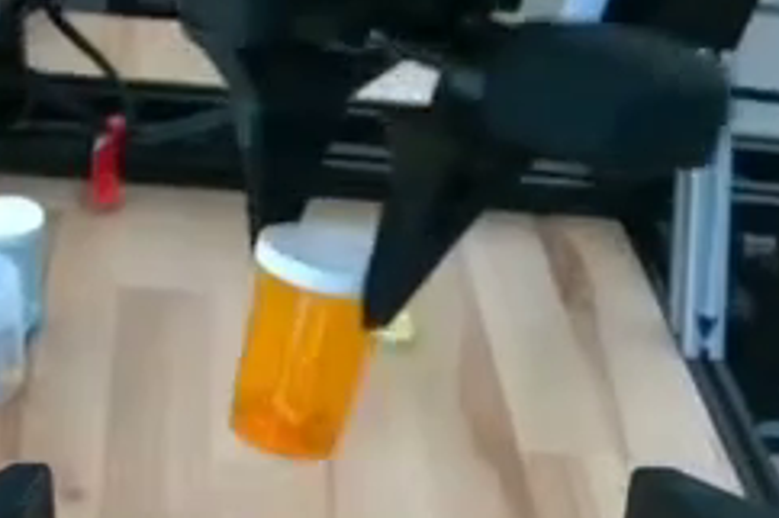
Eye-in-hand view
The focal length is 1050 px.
Does the orange bottle fit in 2 inches of space side to side? (yes/no)
yes
What's the end-to-end length of the orange bottle? In inches, please. Tell me briefly.
My estimate is 2.9 inches.
distance from camera to the orange bottle? In inches, please. Tell me briefly.
Depth: 12.3 inches.
